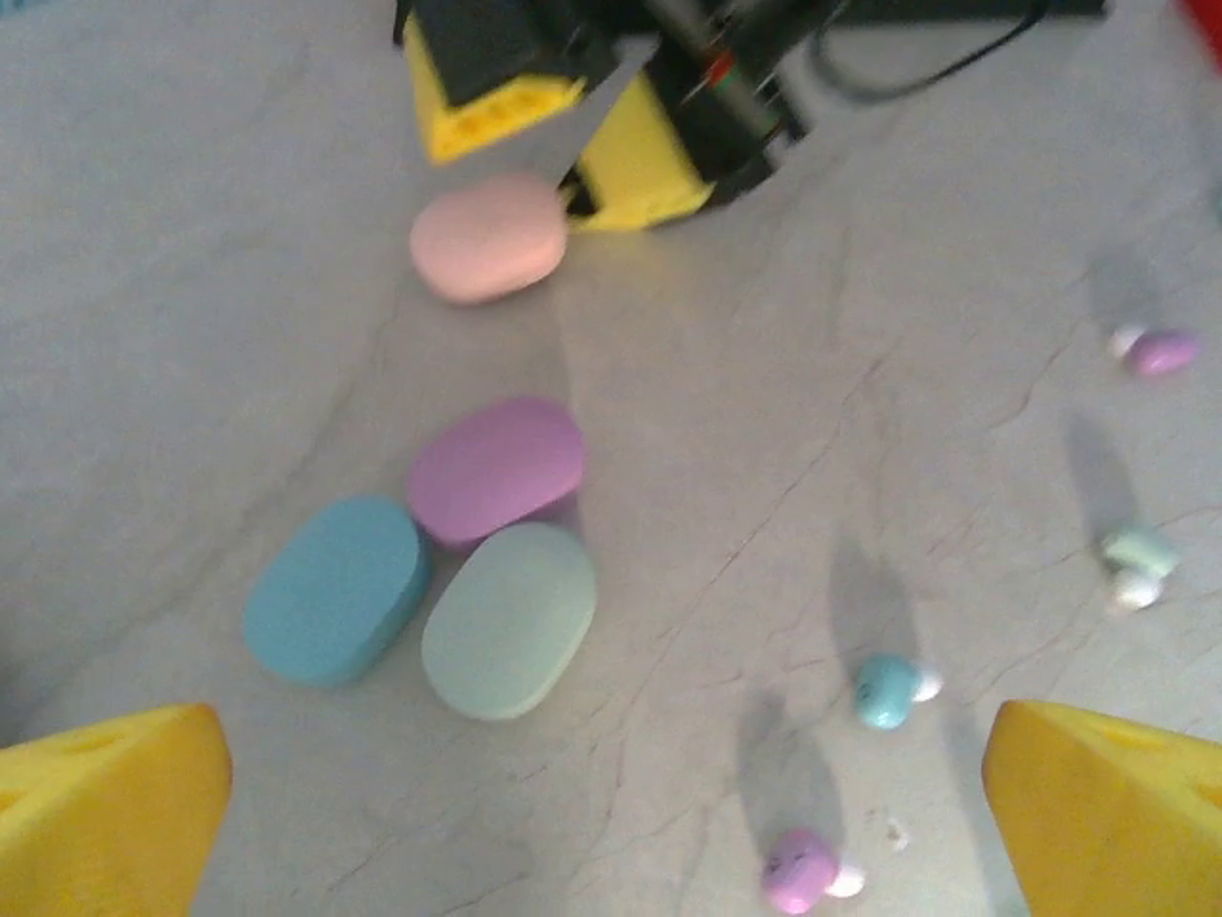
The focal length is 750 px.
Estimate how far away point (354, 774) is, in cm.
22.1
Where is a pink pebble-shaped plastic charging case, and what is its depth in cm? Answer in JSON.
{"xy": [489, 239], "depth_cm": 27.9}
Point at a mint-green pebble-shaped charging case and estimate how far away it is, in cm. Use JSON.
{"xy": [510, 619], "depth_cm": 21.5}
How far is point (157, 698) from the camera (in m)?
0.231
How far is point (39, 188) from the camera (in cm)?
33.1
